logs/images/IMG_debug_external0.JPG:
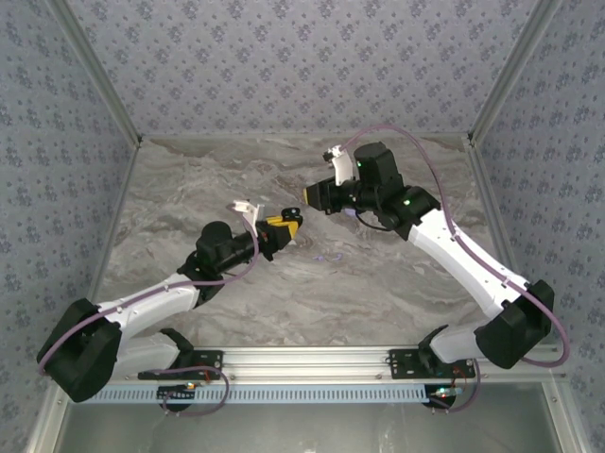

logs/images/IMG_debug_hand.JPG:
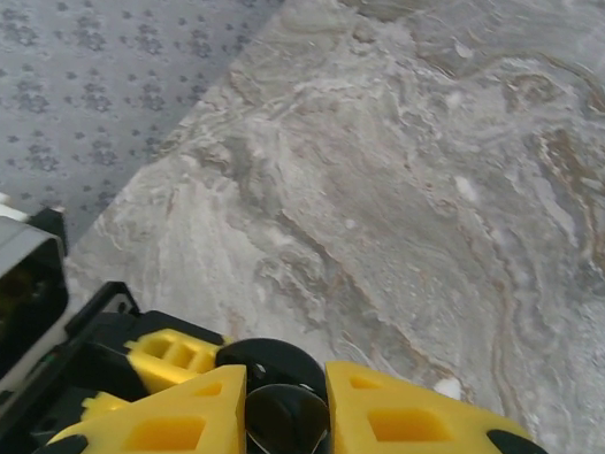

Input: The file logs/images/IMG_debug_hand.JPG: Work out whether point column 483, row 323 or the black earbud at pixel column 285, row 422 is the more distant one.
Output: Point column 483, row 323 is farther.
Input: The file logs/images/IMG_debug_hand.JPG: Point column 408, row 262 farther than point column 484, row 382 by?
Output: I'd say 71 mm.
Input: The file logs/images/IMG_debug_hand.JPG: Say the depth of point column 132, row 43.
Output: Roughly 635 mm.
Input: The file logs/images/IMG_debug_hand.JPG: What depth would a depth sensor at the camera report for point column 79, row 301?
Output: It's roughly 586 mm from the lens.
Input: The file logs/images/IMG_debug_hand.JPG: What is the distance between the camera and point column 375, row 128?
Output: That's 504 mm.
